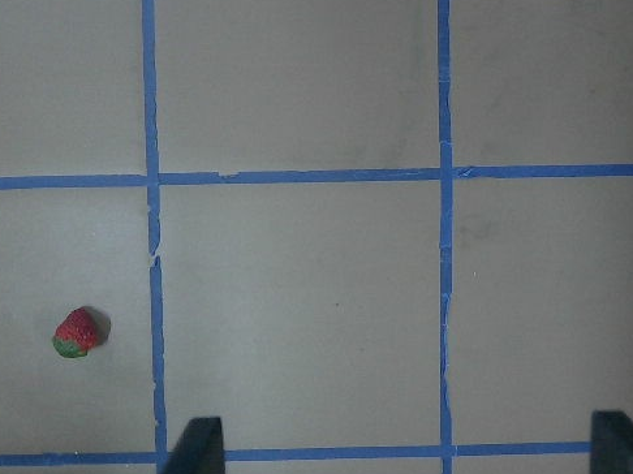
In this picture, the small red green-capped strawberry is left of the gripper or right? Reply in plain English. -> Relative to the gripper, the small red green-capped strawberry is on the left.
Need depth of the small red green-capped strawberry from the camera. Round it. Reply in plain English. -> The z-distance from the camera to the small red green-capped strawberry is 48 centimeters.
